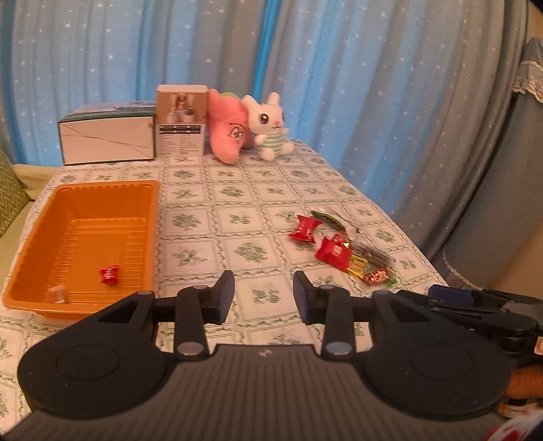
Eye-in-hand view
line length the white bunny plush at <271, 127> to the pink plush at <229, 134>: 12 cm.
measured depth of the brown carton at <181, 125>: 61 cm.
closer: the white bunny plush at <271, 127> or point <354, 222>: Point <354, 222>.
deeper of point <104, 233> and the white box at <106, 139>: The white box at <106, 139>.
the pink plush at <229, 134> depth from viewpoint: 66 cm.
